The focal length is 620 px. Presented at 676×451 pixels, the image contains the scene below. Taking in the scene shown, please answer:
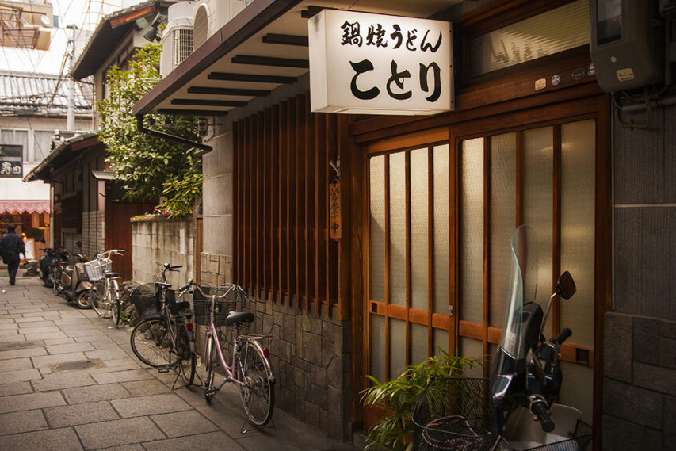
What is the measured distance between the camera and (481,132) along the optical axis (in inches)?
193

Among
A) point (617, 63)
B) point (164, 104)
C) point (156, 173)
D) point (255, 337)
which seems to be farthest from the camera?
point (156, 173)

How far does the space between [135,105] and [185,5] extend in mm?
2326

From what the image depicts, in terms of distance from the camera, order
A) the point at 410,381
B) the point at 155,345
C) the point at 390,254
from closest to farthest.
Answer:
the point at 410,381 → the point at 390,254 → the point at 155,345

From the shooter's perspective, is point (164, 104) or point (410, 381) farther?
point (164, 104)

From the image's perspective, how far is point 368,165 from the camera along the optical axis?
646 centimetres

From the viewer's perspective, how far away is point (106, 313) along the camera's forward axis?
15799mm

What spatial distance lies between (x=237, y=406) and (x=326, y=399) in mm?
1833

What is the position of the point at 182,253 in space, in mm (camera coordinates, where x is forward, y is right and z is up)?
(12227, -3081, -549)

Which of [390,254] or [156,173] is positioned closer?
[390,254]

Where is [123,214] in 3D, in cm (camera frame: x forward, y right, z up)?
(2052, -716, 37)

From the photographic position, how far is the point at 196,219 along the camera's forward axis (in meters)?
11.2

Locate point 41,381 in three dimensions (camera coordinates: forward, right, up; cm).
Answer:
(912, -437, -230)

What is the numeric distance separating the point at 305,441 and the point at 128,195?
9.66 meters

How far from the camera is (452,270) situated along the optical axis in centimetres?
517

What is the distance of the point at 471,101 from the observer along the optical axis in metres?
4.84

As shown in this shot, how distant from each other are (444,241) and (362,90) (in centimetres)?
166

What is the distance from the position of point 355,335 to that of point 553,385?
11.4 feet

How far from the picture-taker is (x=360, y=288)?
6.54 m

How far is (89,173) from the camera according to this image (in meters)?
24.1

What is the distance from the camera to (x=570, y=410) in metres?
3.48

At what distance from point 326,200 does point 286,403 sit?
2754 millimetres
